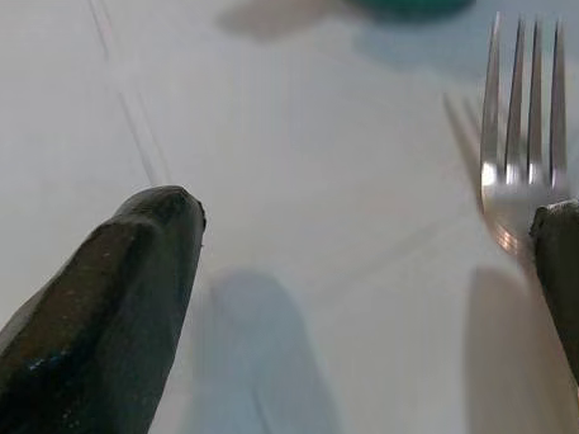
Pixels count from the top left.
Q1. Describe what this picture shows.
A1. Two dark gripper fingers are held over a white surface, with a metal fork on the right and part of a green object at the top edge.

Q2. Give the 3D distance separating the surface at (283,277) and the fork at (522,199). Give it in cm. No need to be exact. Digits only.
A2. 7

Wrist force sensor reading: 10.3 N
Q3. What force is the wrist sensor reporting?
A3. The wrist sensor is reporting 10.3 N.

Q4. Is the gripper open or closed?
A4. It is open.

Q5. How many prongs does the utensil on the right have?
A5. It has four prongs.

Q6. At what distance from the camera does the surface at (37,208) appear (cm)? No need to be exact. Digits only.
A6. 13

